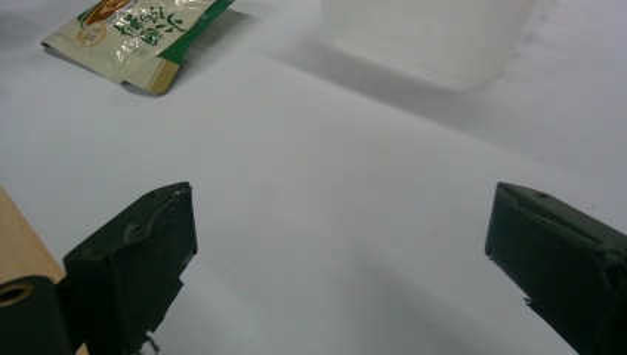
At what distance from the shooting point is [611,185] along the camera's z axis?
0.15m

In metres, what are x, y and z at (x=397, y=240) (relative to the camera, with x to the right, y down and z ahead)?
(0.039, 0.030, 0.151)

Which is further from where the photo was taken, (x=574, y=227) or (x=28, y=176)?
(x=28, y=176)

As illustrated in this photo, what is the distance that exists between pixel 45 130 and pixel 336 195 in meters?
0.22

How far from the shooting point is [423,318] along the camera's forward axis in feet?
0.43

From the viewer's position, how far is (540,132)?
176 millimetres

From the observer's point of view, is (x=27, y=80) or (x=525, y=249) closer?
(x=525, y=249)

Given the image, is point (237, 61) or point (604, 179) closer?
point (604, 179)

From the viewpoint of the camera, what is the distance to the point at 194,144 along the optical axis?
0.20 m

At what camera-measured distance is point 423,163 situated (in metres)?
0.17

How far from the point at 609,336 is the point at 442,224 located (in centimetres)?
9.4

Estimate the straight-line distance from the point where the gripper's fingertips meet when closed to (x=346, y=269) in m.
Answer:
0.05

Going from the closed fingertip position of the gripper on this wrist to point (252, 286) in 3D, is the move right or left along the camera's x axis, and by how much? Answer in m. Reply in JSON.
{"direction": "left", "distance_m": 0.037}

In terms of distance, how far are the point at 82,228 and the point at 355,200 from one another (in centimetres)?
15.1

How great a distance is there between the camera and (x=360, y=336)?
0.13m

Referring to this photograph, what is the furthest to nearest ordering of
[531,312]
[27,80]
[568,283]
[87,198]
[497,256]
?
[27,80] > [87,198] > [531,312] > [497,256] > [568,283]

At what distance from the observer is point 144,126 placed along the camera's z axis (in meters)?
0.22

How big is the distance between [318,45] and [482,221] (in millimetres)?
174

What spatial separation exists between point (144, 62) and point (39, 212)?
13.9cm

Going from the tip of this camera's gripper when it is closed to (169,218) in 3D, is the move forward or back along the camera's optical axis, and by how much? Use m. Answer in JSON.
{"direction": "back", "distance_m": 0.035}

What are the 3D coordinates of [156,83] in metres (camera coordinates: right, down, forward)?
(-0.114, -0.068, 0.233)

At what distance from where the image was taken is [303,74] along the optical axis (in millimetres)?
230

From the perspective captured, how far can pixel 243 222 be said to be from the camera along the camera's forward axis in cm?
16.7

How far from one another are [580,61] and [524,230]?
0.19 metres

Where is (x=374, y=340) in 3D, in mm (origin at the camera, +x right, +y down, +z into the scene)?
(25, 66, 129)

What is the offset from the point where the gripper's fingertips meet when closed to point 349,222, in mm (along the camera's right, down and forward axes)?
(9, 16, 47)

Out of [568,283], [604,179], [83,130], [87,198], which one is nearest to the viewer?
[568,283]
